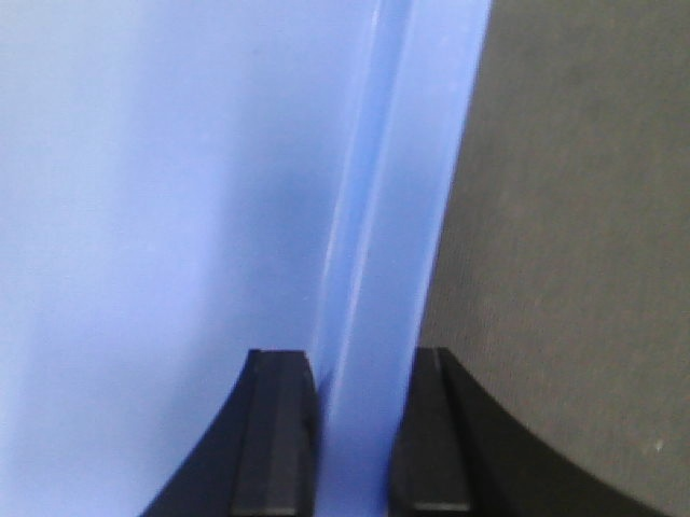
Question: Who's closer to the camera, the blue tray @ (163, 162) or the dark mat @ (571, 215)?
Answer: The blue tray

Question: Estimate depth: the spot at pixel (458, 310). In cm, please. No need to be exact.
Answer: About 29 cm

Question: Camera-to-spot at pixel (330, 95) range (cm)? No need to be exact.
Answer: About 18 cm

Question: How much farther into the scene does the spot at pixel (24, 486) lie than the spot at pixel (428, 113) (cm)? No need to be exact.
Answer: About 6 cm

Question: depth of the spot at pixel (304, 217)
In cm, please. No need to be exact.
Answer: About 17 cm

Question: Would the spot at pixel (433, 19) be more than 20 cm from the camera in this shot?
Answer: No

